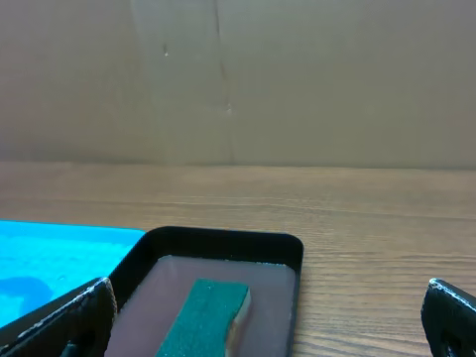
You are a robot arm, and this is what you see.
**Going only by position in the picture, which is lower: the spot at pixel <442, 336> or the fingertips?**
The spot at pixel <442, 336> is lower in the picture.

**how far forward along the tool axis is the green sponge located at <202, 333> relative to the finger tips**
That'd be 110 mm.

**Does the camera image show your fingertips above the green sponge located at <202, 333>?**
Yes.

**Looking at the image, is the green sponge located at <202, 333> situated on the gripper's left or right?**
For the green sponge located at <202, 333>, it's left.

